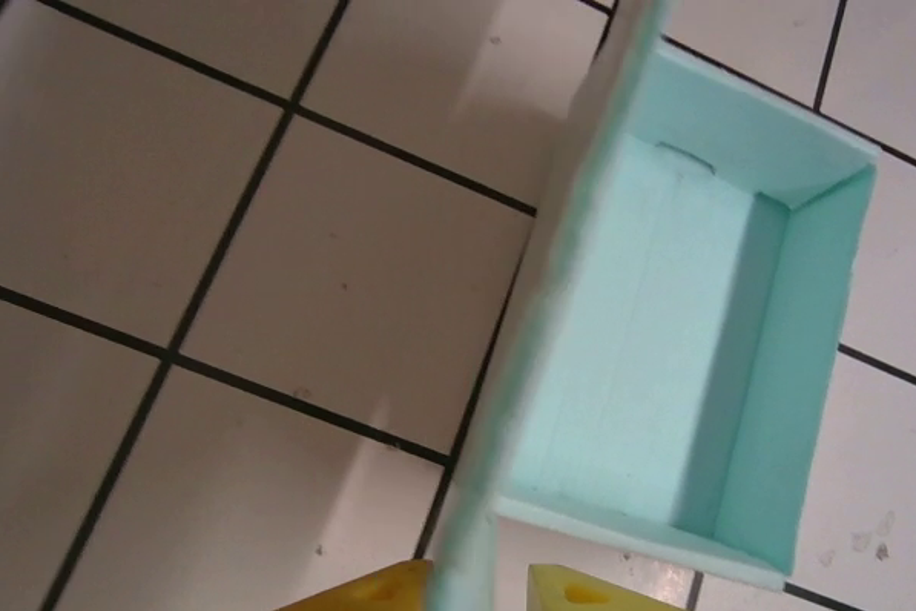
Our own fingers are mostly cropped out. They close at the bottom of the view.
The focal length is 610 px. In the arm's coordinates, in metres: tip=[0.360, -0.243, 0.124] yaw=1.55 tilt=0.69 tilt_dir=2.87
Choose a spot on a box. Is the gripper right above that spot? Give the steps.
Box: pixel (675, 323)
Going straight down, the gripper lands at: (411, 542)
Gap right in the image ≈ 0.100 m
Gap up in the image ≈ 0.081 m
Image right, in the arm's axes = (cos(yaw), sin(yaw)) = (cos(1.55), sin(1.55)) = (0.021, 1.000)
Image up, in the arm's axes = (-sin(yaw), cos(yaw)) = (-1.000, 0.021)
Move = gap right * image right + gap up * image up = 0.100 * (0.021, 1.000) + 0.081 * (-1.000, 0.021) = (-0.079, 0.102) m
Target = tip + move = (0.360, -0.243) + (-0.079, 0.102) = (0.281, -0.141) m
Length of the move = sqrt((-0.079)^2 + 0.102^2) = 0.129 m
Lined up (within 0.02 m)? 0.129 >= 0.02, so no
